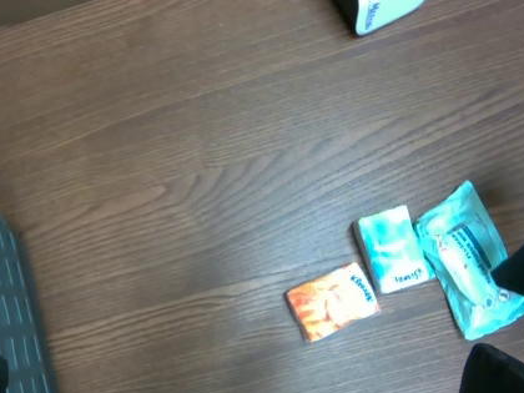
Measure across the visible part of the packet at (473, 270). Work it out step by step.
Real size ~ 12.4 cm
Edges: (440, 205), (502, 326)
Size in the image = sqrt((502 - 440)**2 + (326 - 205)**2) = 136 px
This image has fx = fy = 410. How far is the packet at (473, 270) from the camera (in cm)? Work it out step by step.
Depth = focal length * real size / size in the image = 410 * 12.4 / 136 = 37.4 cm
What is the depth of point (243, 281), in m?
0.417
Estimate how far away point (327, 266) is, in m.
0.411
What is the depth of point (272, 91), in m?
0.449
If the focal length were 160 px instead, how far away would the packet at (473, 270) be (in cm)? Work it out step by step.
Depth = focal length * real size / size in the image = 160 * 12.4 / 136 = 14.6 cm
